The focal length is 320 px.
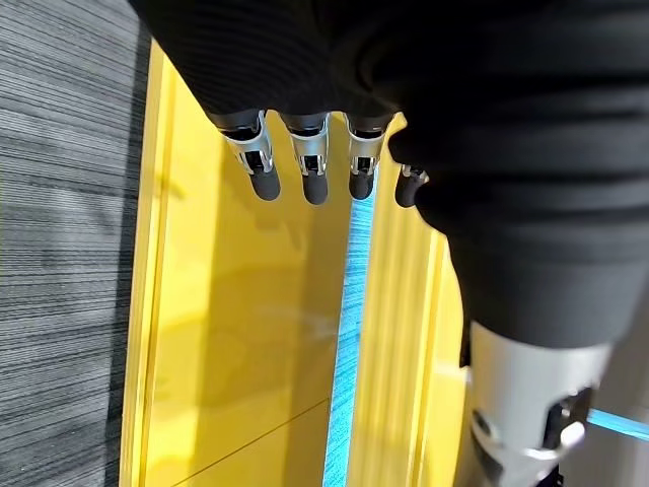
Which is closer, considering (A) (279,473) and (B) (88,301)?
(B) (88,301)

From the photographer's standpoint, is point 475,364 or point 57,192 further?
point 57,192

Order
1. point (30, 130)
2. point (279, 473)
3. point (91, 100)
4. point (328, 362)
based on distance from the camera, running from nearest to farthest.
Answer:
point (30, 130) → point (91, 100) → point (279, 473) → point (328, 362)

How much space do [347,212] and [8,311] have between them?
0.56 metres

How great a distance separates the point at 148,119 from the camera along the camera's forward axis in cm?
35.8

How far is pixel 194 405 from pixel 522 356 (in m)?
0.48

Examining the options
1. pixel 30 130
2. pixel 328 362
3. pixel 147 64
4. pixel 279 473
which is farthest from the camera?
pixel 328 362

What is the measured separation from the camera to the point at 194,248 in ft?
1.34

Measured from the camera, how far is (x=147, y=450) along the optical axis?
395 millimetres

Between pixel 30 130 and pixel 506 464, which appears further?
pixel 30 130

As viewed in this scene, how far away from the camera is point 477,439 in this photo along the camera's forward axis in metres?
0.08

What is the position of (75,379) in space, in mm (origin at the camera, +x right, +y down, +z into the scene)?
(-349, 161, 434)

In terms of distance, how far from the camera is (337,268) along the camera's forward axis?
27.32 inches

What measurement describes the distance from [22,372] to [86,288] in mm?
120

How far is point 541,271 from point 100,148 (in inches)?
21.19

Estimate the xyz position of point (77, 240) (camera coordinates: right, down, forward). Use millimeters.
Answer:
(-335, -27, 421)

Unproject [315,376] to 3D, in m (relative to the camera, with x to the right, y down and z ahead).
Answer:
(-0.033, 0.245, 0.674)

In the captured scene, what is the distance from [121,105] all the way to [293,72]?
0.50 meters

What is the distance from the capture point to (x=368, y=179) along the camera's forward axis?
0.571 feet

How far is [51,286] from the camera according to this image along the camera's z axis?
1.326ft

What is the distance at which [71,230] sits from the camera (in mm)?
415

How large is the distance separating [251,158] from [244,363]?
1.403 ft

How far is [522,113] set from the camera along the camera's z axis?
0.149 ft
